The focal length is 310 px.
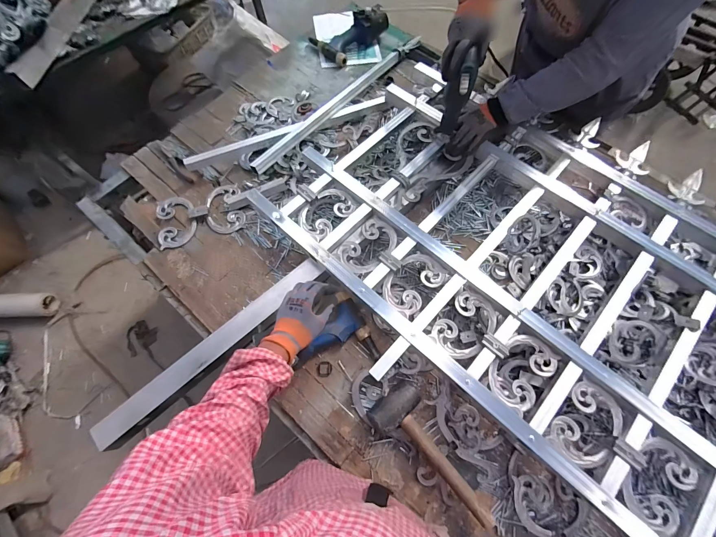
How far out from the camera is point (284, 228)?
0.734 meters

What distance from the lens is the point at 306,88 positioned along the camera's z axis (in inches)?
39.72

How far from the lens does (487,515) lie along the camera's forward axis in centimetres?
54.7

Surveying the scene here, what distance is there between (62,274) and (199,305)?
128.4cm

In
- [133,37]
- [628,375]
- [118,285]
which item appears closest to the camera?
[628,375]

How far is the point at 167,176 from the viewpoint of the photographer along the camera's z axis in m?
0.902

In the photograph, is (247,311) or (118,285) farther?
(118,285)

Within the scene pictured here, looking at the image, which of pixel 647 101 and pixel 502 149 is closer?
pixel 502 149

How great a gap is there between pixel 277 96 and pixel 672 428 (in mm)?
1256

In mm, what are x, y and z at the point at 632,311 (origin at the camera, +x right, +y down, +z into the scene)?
(617, 97, 704)

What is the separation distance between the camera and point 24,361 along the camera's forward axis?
137.7 centimetres

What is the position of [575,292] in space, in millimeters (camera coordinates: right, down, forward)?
(511, 56, 735)

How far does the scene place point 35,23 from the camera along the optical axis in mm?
1018

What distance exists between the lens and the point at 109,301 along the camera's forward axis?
1.517 metres

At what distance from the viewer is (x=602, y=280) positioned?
0.767 m

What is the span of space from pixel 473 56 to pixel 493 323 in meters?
0.554

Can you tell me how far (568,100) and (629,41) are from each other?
0.142 m

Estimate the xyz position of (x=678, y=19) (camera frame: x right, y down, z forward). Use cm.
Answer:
(64.1, -49.9, 62.7)

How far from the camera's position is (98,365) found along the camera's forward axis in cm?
139.2

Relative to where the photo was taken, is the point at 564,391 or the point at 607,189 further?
the point at 607,189

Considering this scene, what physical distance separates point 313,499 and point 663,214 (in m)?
0.954

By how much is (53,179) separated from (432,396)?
222.3 centimetres

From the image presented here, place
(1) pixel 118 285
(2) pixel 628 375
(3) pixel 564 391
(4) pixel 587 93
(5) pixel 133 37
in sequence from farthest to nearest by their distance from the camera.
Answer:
(5) pixel 133 37 > (1) pixel 118 285 > (4) pixel 587 93 > (2) pixel 628 375 > (3) pixel 564 391
